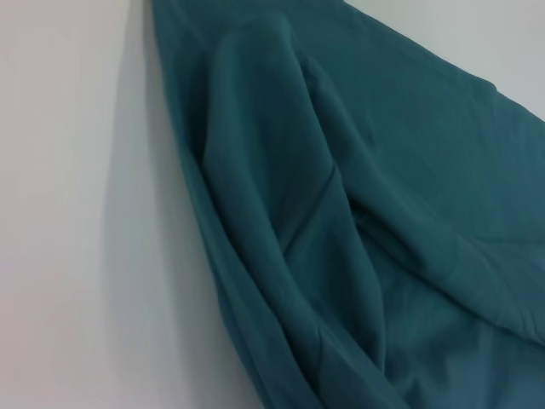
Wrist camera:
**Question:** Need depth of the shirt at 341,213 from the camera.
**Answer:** 30.7 centimeters

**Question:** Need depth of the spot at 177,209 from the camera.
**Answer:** 25.3 centimeters

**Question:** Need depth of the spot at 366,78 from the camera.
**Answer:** 41.1 centimeters

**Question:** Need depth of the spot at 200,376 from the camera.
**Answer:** 22.4 centimeters

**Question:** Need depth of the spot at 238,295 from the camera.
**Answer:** 25.0 centimeters

